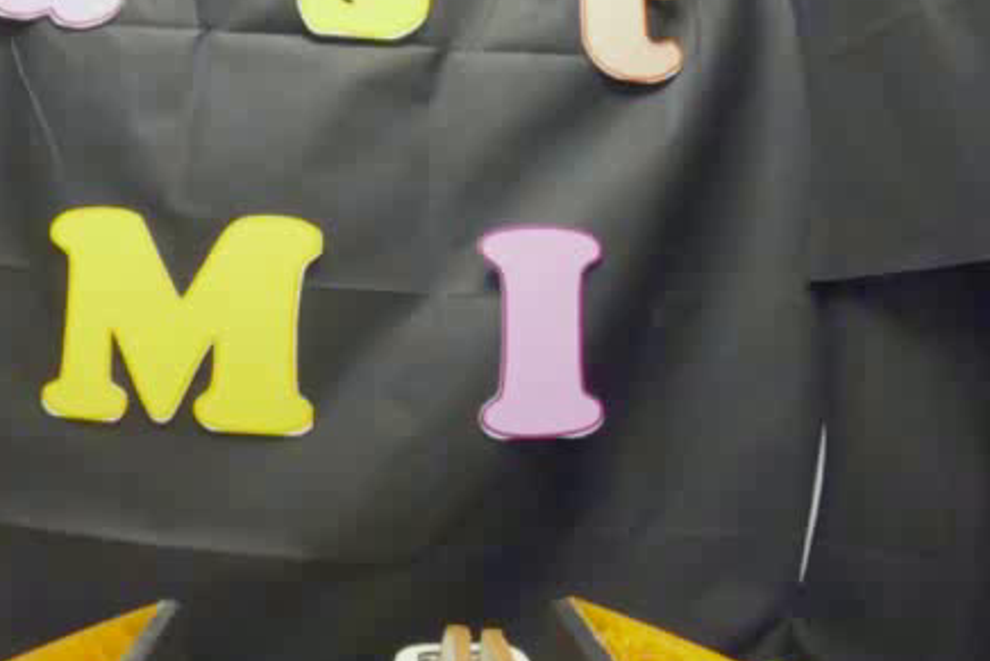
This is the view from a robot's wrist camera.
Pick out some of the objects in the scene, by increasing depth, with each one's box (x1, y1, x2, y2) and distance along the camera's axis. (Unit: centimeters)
yellow letter: [41, 207, 322, 436], 89.8 cm
pink letter: [479, 227, 604, 441], 90.3 cm

